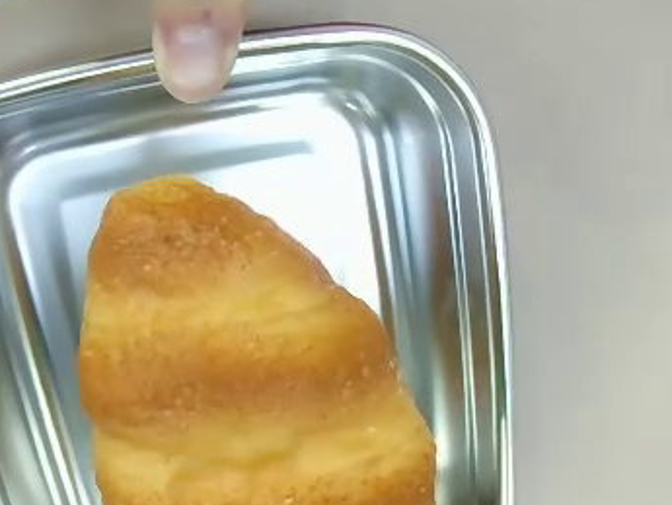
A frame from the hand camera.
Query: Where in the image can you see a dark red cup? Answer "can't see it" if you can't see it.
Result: can't see it
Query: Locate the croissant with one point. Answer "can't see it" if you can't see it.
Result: (256, 470)
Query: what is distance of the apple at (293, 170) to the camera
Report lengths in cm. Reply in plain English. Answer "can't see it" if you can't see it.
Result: can't see it
